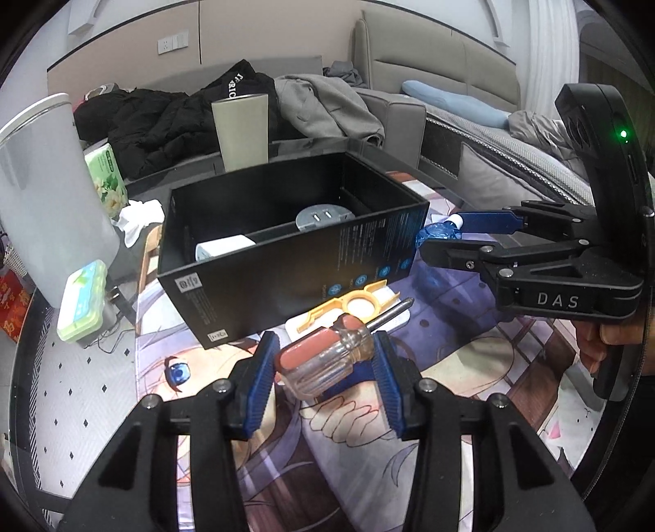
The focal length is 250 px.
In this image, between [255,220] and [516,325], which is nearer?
[516,325]

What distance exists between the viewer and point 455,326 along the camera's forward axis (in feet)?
0.570

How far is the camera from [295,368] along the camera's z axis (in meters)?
0.096

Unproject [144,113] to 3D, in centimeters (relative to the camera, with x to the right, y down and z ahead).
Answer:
(-68.6, -60.0, 62.0)

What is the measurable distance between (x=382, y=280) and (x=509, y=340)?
0.123 metres

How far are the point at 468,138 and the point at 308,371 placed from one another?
3.352ft

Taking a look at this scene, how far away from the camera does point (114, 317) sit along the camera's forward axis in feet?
0.553

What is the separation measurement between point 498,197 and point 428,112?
62.7 centimetres

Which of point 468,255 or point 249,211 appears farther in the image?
point 249,211

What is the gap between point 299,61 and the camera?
980mm

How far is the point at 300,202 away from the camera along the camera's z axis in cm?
25.0

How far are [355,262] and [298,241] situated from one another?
49 millimetres

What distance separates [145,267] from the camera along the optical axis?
0.707 feet

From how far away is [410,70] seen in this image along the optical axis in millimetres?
1100

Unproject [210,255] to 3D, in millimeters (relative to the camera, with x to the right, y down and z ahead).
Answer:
(-83, -11, 167)

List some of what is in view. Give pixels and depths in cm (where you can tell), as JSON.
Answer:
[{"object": "anime-print mat", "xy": [471, 368], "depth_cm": 14.7}, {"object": "green case", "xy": [82, 301]}, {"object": "screwdriver", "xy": [328, 358], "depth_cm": 10.2}, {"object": "white flat block", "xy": [395, 323]}, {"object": "white appliance", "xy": [45, 197]}, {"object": "open black box", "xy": [287, 262], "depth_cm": 13.9}]

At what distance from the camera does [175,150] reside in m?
0.611

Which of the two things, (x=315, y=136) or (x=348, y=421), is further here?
(x=315, y=136)
